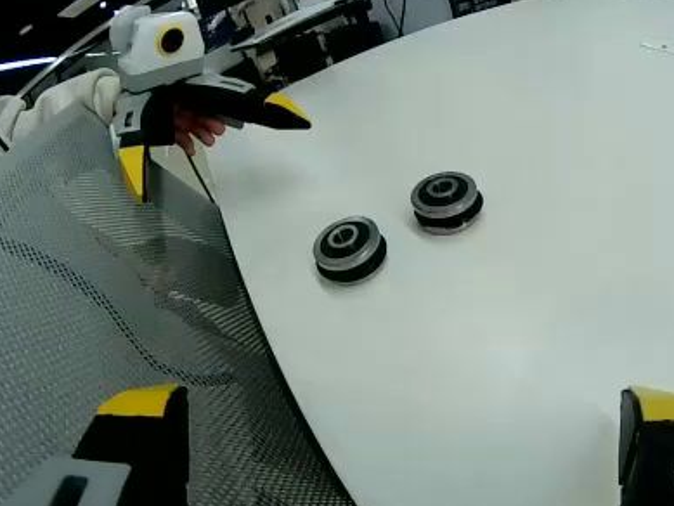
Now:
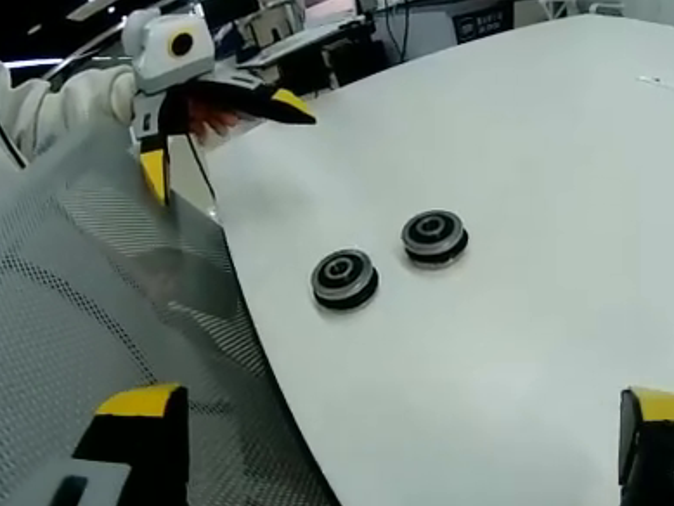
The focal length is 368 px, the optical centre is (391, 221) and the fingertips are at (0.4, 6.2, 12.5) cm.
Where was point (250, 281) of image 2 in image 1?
[247, 264]
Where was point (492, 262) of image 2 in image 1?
[509, 225]
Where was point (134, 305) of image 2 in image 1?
[129, 288]
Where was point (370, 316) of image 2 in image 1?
[376, 287]
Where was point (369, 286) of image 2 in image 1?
[377, 255]
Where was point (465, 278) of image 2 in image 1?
[477, 243]
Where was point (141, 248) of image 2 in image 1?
[134, 236]
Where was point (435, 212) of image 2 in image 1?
[447, 173]
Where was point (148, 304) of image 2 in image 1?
[145, 289]
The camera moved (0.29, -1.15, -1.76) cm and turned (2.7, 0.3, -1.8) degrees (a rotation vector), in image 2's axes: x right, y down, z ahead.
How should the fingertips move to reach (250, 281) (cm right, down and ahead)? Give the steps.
In image 1: (247, 264)
Lens distortion: too large to triangulate
Estimated depth ≈ 28.2 cm
Right of the camera ≈ -11.6 cm
Down from the camera ≈ 4.9 cm
Offset = (right, down, depth) - fingertips = (-11.6, 4.9, 28.2) - (0.4, 6.2, 12.5) = (-12.0, -1.3, 15.7) cm
Between the fingers? no
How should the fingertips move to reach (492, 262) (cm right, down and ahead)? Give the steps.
In image 1: (509, 225)
Lens distortion: small
With the camera's turn undone = (509, 225) rotated by (-2.7, -0.3, 1.8) degrees = (507, 246)
Shift in y = 246 - 262 = -16 px
Pixels from centre = 246 - 221 = 25 px
Depth = (focal length × move down - pixels from centre × move ahead) / shift = (368 × (-1.15) - 25 × (-1.76)) / (-16) = (-423.2 - (-44)) / (-16) = -379.2 / (-16) = 23.7 cm
Right of the camera ≈ 6.7 cm
Down from the camera ≈ 2.7 cm
Offset = (right, down, depth) - fingertips = (6.7, 2.7, 23.7) - (0.4, 6.2, 12.5) = (6.3, -3.5, 11.2) cm
Between the fingers? no
